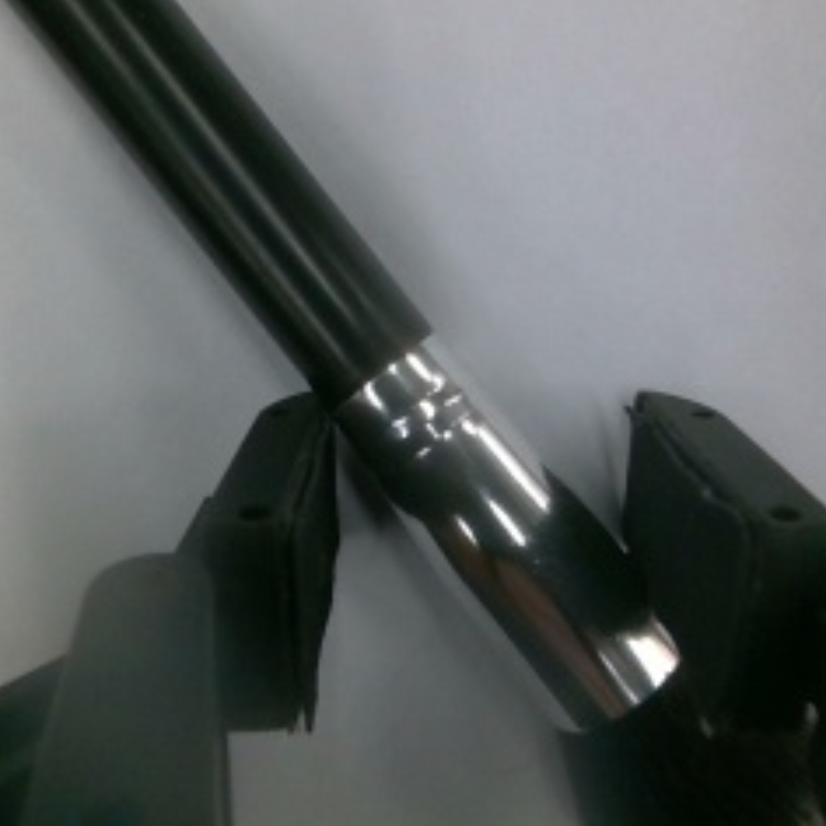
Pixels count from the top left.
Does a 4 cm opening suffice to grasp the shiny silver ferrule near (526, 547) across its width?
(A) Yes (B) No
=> A
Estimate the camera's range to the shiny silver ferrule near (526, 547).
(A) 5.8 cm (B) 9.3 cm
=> B
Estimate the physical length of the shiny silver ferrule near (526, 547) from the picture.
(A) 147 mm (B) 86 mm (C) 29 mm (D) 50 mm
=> D
